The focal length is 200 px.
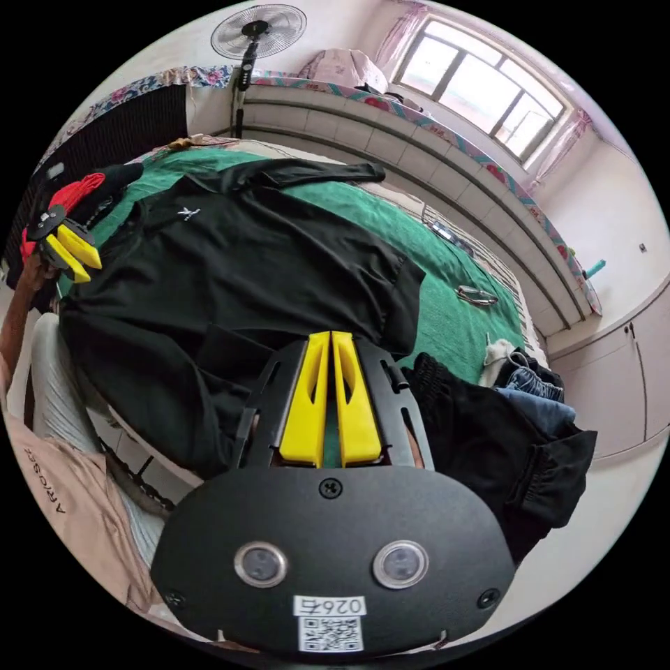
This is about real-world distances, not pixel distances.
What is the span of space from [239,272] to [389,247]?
0.328 metres

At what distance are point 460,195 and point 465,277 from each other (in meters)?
1.034

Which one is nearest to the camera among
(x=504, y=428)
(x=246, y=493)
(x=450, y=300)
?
(x=246, y=493)

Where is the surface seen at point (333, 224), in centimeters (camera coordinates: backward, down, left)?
(-41.6, -26.8, 0.9)

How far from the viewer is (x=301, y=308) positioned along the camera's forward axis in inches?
12.65

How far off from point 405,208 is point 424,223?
8.7 cm

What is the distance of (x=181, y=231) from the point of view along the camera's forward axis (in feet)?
0.999

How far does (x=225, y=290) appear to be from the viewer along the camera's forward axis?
298 mm

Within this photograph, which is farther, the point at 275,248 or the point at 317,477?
the point at 275,248

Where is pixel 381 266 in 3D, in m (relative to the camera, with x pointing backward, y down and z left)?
(-0.386, -0.150, -0.091)

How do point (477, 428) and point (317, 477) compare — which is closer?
point (317, 477)

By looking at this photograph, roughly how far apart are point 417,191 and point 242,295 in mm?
1427

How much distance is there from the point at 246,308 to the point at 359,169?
67.5 centimetres

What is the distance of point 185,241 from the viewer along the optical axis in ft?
0.986

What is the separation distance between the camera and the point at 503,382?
1.092ft

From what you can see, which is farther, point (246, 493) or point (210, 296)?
point (210, 296)

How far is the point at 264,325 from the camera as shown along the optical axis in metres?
0.297

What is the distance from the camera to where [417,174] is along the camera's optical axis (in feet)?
3.203

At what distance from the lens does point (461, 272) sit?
1.625 ft

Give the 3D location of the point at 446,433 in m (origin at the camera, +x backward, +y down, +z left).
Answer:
(-0.278, 0.159, -0.183)

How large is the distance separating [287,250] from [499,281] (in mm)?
795

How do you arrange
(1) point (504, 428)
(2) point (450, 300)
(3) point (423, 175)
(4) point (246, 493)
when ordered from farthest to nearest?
1. (3) point (423, 175)
2. (2) point (450, 300)
3. (1) point (504, 428)
4. (4) point (246, 493)

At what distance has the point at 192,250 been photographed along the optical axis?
0.986 ft
